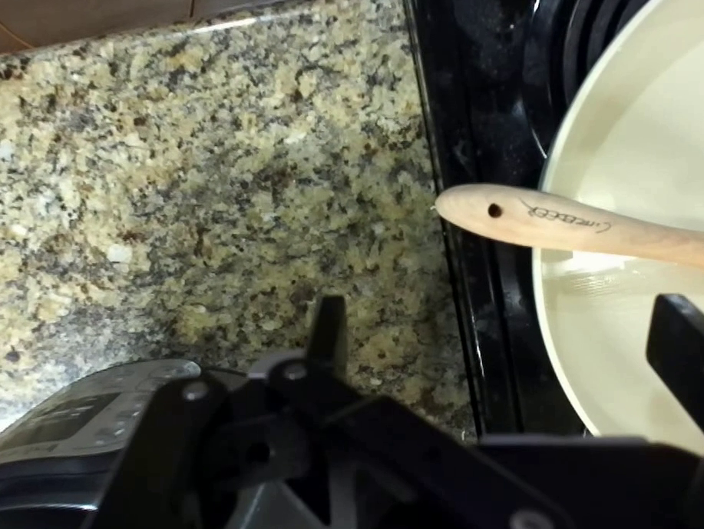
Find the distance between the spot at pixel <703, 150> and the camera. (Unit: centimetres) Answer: 27.6 centimetres
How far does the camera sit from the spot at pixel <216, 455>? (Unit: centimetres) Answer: 10.3 centimetres
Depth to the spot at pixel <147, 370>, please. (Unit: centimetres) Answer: 31.8 centimetres
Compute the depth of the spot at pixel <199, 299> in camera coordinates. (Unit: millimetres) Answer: 386 millimetres
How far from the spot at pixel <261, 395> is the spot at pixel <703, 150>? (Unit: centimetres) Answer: 26.9 centimetres
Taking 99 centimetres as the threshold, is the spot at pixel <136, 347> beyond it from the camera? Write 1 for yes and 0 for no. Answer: 0
